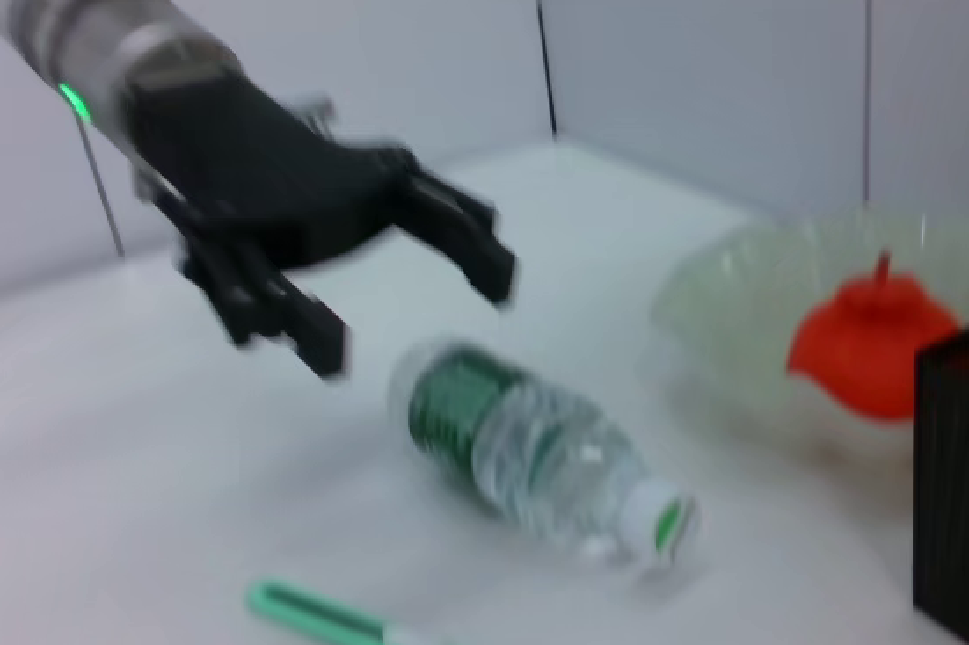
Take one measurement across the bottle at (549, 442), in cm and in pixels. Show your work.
Actual size ≈ 6.1 cm
Endpoints: (507, 515), (577, 395)
Apparent size = √((577 − 507)² + (515 − 395)²) = 139 px
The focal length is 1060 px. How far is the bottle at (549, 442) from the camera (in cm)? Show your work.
Depth = focal length × actual size ÷ apparent size = 1060 × 6.1 ÷ 139 = 46.5 cm
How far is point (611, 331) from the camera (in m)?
0.65
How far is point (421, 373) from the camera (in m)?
0.51
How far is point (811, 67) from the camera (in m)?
0.69
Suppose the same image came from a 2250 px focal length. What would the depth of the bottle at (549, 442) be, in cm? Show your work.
Depth = focal length × actual size ÷ apparent size = 2250 × 6.1 ÷ 139 = 98.7 cm
